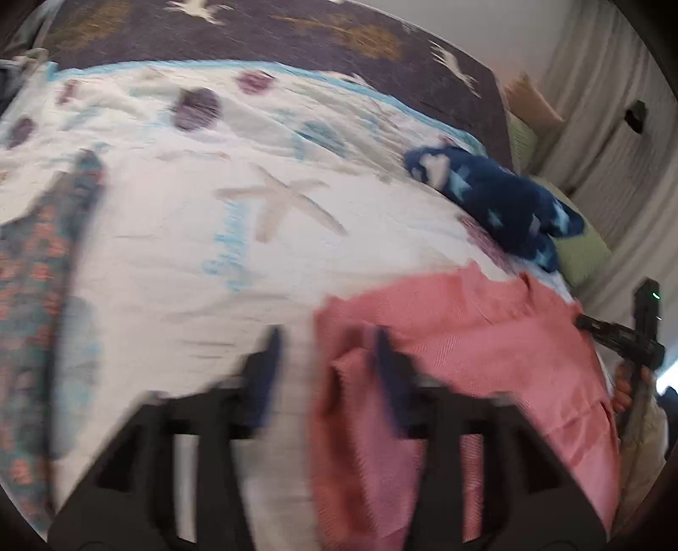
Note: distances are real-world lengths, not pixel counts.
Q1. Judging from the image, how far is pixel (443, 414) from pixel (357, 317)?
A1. The distance is about 0.081 m.

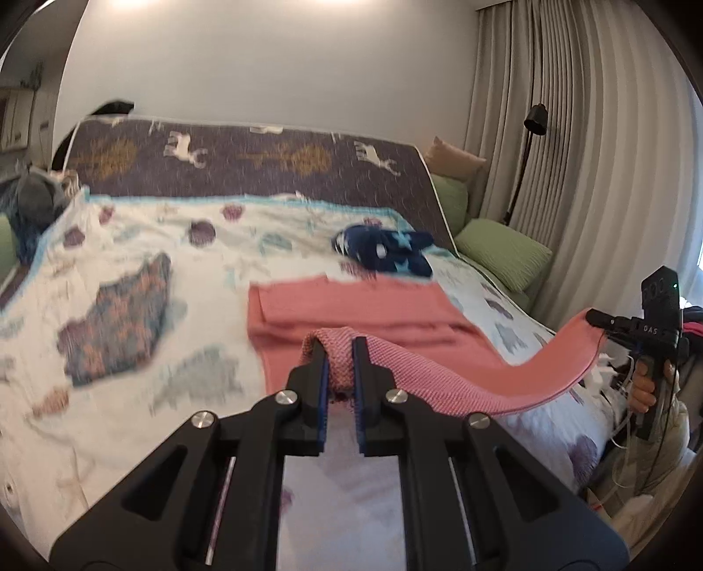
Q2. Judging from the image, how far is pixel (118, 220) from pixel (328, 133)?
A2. The distance is about 1.090 m.

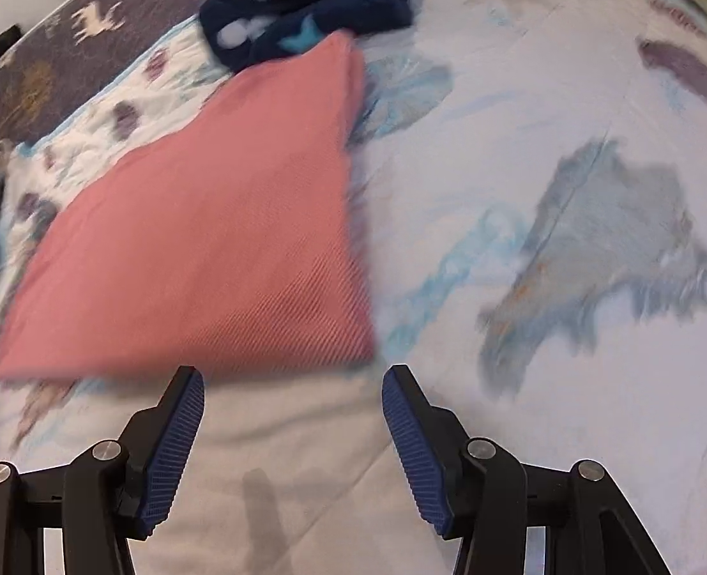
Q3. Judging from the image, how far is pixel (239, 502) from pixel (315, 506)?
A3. The distance is about 0.032 m.

